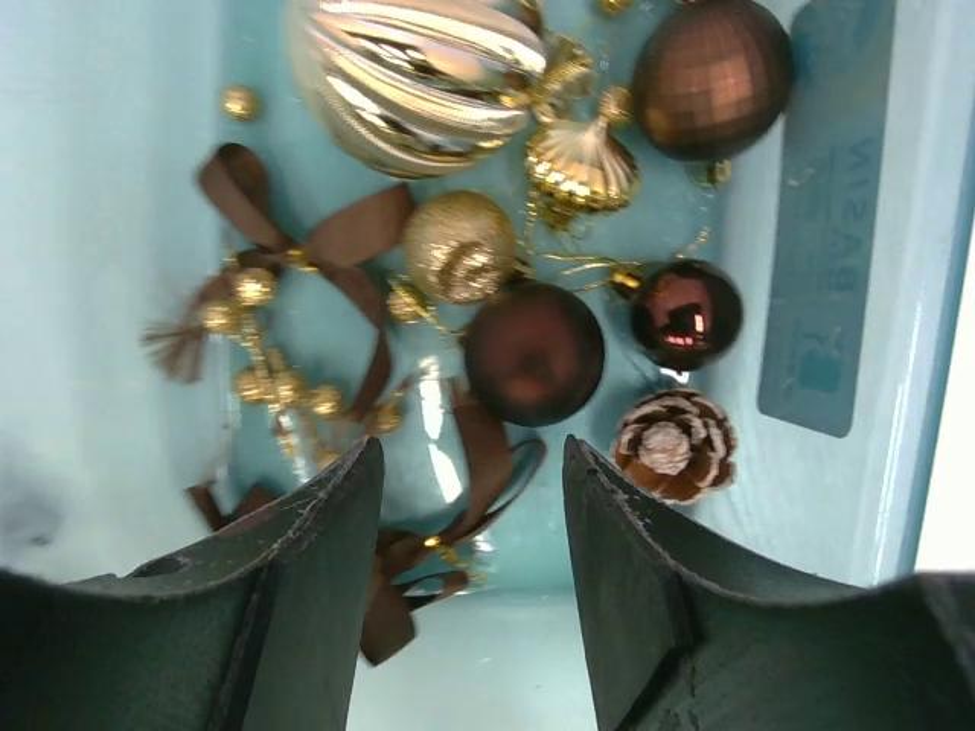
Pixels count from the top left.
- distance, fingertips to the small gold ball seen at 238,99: 16.3 centimeters.
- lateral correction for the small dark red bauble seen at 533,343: Right.
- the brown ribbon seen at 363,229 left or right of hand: Left.
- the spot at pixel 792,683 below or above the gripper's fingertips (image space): Below.
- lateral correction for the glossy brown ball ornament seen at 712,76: Right.
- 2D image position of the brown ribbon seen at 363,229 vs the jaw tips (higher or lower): Higher.
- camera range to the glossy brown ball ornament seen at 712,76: 16.9 centimeters.
